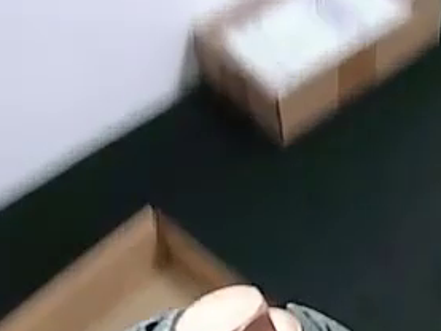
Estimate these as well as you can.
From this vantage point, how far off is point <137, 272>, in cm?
It's roughly 48.1 centimeters from the lens.
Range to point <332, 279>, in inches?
I'd say 18.8 inches.
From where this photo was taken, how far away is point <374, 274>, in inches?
Around 18.8 inches.
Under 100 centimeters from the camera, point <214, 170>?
Yes.
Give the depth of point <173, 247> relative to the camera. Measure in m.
Approximately 0.482 meters.
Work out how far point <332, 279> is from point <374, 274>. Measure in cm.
2.9 centimeters
